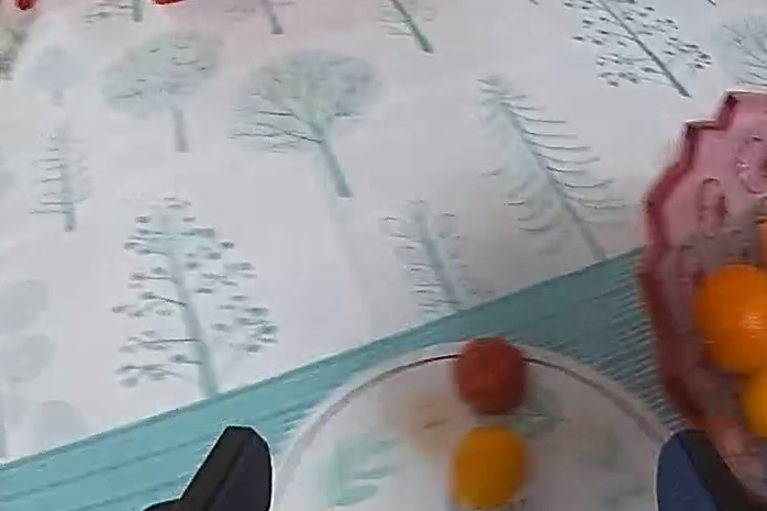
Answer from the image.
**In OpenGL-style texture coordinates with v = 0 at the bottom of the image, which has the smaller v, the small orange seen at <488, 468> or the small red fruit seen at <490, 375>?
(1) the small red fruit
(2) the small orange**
(2)

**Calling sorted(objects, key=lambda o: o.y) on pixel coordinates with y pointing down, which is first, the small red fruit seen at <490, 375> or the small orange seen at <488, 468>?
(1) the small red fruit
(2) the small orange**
(1)

